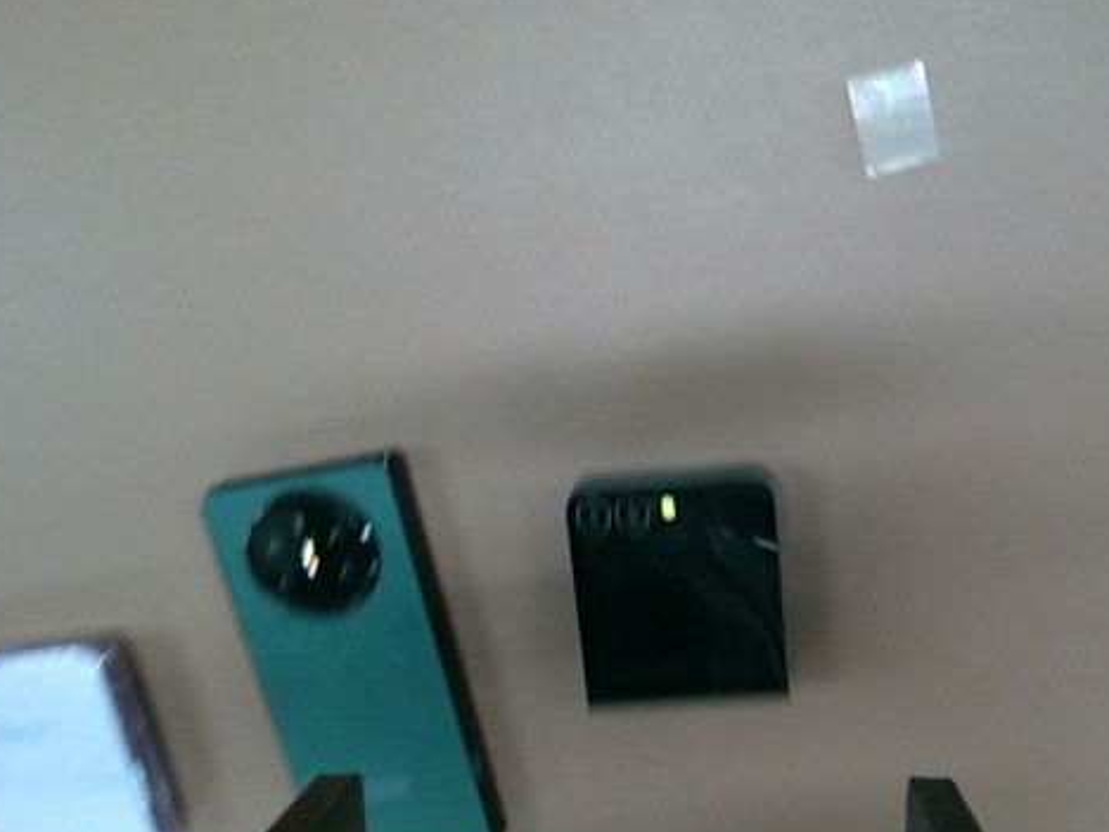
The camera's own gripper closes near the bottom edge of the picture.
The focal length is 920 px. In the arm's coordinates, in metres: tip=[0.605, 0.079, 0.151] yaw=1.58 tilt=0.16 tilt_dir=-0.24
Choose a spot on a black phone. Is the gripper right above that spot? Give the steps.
Black phone: at (676, 586)
Going straight down, the gripper lands at: (681, 530)
Offset right in the image ≈ -0.002 m
Offset up in the image ≈ -0.020 m
Image right, in the arm's axes = (cos(yaw), sin(yaw)) = (cos(1.58), sin(1.58)) = (-0.009, 1.000)
Image up, in the arm's axes = (-sin(yaw), cos(yaw)) = (-1.000, -0.009)
Move = offset right × image right + offset up × image up = -0.002 × (-0.009, 1.000) + (-0.020) × (-1.000, -0.009) = (0.020, -0.002) m
New position = tip + move = (0.605, 0.079) + (0.020, -0.002) = (0.625, 0.077) m
Distance to move = √(0.020² + (-0.002)²) = 0.02010 m
Lined up (within 0.02 m)? 0.02010 ≥ 0.02, so no
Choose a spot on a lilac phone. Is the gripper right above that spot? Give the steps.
Lilac phone: at (50, 754)
Going straight down, the gripper lands at: (681, 530)
Offset right in the image ≈ -0.235 m
Offset up in the image ≈ -0.086 m
Image right, in the arm's axes = (cos(yaw), sin(yaw)) = (cos(1.58), sin(1.58)) = (-0.009, 1.000)
Image up, in the arm's axes = (-sin(yaw), cos(yaw)) = (-1.000, -0.009)
Move = offset right × image right + offset up × image up = -0.235 × (-0.009, 1.000) + (-0.086) × (-1.000, -0.009) = (0.088, -0.234) m
New position = tip + move = (0.605, 0.079) + (0.088, -0.234) = (0.693, -0.155) m
Distance to move = √(0.088² + (-0.234)²) = 0.250 m
Lined up (within 0.02 m)? 0.250 ≥ 0.02, so no
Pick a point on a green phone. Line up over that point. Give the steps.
Green phone: at (375, 679)
Going straight down, the gripper lands at: (681, 530)
Offset right in the image ≈ -0.112 m
Offset up in the image ≈ -0.057 m
Image right, in the arm's axes = (cos(yaw), sin(yaw)) = (cos(1.58), sin(1.58)) = (-0.009, 1.000)
Image up, in the arm's axes = (-sin(yaw), cos(yaw)) = (-1.000, -0.009)
Move = offset right × image right + offset up × image up = -0.112 × (-0.009, 1.000) + (-0.057) × (-1.000, -0.009) = (0.058, -0.111) m
New position = tip + move = (0.605, 0.079) + (0.058, -0.111) = (0.663, -0.032) m
Distance to move = √(0.058² + (-0.111)²) = 0.125 m
Lined up before moving (within 0.02 m)? 0.125 ≥ 0.02, so no
